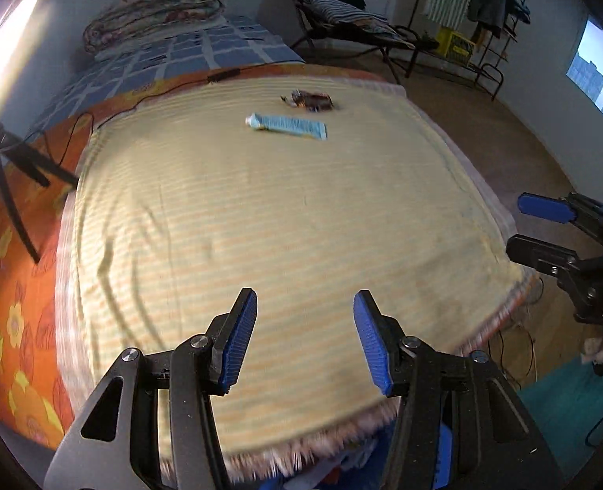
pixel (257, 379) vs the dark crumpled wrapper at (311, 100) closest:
pixel (257, 379)
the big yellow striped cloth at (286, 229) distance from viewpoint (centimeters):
22.5
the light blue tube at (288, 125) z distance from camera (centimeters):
29.0
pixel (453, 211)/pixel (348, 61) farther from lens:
pixel (348, 61)
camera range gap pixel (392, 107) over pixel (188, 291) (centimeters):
20.1
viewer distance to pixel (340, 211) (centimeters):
24.4
